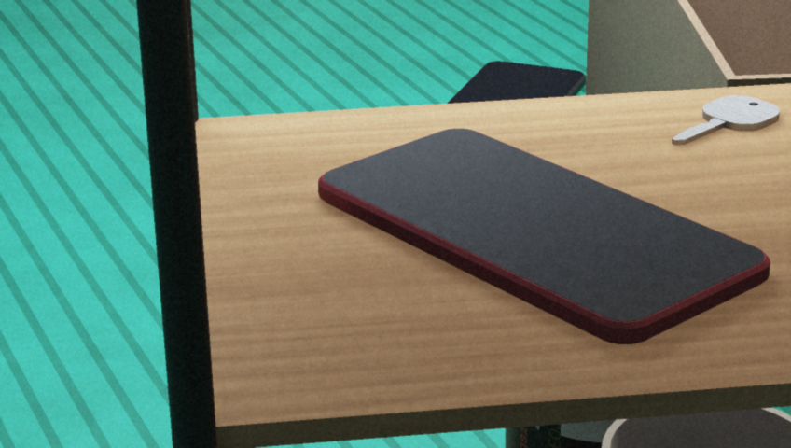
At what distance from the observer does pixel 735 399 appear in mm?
547

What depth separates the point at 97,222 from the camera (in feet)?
3.63

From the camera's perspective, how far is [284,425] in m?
0.53

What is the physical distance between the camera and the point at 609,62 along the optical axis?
1163mm

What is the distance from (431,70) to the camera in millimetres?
1334

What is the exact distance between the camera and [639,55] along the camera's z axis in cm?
105.7

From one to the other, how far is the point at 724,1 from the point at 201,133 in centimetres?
60.4

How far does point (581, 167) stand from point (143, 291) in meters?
0.40

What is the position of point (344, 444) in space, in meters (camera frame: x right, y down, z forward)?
(-0.025, 0.107, 0.875)

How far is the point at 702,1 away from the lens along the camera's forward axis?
1239mm

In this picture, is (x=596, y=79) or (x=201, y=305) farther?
(x=596, y=79)

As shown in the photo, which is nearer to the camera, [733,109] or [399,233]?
[399,233]

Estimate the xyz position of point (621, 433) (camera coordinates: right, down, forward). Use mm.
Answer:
(83, 77, 665)

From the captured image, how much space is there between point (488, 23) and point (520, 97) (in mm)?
181

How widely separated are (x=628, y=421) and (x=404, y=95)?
649mm

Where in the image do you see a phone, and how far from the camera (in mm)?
(547, 233), 624 mm

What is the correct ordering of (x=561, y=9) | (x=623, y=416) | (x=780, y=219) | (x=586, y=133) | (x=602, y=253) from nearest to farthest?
1. (x=623, y=416)
2. (x=602, y=253)
3. (x=780, y=219)
4. (x=586, y=133)
5. (x=561, y=9)

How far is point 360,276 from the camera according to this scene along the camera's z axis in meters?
0.61
